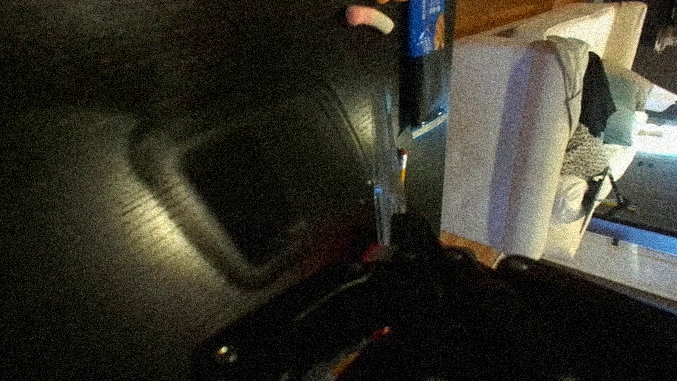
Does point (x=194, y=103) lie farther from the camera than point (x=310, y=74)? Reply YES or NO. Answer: NO.
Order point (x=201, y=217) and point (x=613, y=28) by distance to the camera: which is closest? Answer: Point (x=201, y=217).
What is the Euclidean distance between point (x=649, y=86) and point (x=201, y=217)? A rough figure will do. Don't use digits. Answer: Three thousand seven hundred seventy-two millimetres.
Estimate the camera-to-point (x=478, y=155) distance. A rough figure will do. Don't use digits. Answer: One thousand nine hundred twelve millimetres.
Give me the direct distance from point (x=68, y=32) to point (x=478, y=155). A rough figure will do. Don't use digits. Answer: One thousand nine hundred thirty-three millimetres.
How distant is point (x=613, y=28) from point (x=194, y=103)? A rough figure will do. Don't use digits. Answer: Three thousand six hundred twenty-one millimetres.
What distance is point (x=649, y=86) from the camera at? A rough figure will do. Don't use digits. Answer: Two thousand nine hundred seventy-six millimetres.
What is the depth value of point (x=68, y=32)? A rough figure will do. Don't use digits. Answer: One hundred forty-seven millimetres.
